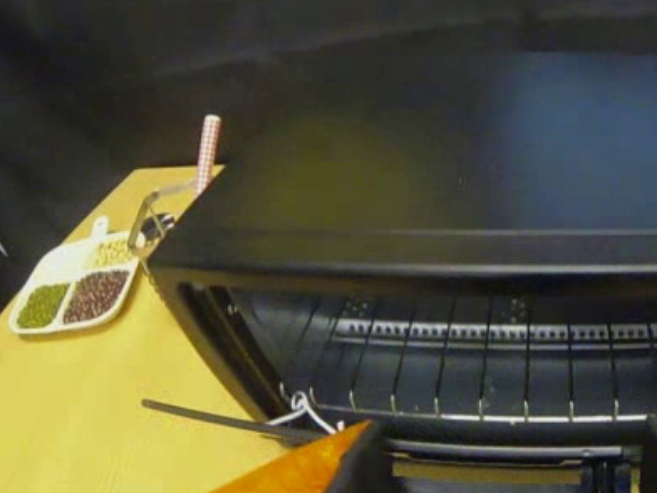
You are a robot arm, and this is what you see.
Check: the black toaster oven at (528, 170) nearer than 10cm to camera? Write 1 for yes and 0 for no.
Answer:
0
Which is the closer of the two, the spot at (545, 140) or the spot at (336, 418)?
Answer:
the spot at (545, 140)
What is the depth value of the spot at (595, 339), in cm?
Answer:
roughly 29.4cm
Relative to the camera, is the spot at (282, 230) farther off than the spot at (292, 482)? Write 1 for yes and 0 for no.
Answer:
1
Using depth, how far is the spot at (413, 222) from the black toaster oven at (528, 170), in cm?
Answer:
roughly 5.7cm
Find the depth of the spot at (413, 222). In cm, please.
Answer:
roughly 20.0cm
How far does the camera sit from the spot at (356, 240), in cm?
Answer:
roughly 19.9cm
